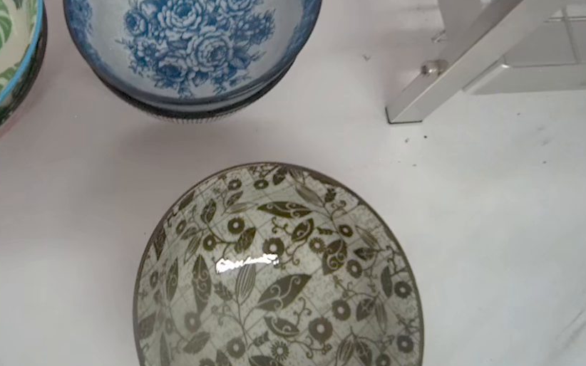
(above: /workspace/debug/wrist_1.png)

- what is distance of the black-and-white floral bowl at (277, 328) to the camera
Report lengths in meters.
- 0.241 metres.
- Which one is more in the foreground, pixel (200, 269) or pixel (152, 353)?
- Pixel (152, 353).
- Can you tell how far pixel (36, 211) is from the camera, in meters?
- 0.236 metres.
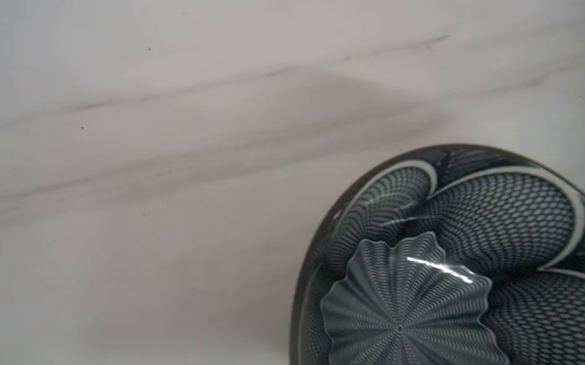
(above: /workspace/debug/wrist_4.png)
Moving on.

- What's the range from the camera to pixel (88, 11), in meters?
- 0.148 metres.
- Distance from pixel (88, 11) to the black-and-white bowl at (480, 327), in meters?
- 0.211 metres.
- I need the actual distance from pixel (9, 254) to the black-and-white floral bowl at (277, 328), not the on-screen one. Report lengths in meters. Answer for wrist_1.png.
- 0.141 metres.
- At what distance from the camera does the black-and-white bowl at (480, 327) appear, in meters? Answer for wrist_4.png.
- 0.140 metres.
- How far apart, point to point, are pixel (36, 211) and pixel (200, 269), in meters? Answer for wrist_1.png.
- 0.095 metres.
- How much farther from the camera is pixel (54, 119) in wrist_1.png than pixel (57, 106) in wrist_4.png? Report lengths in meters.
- 0.114 metres.
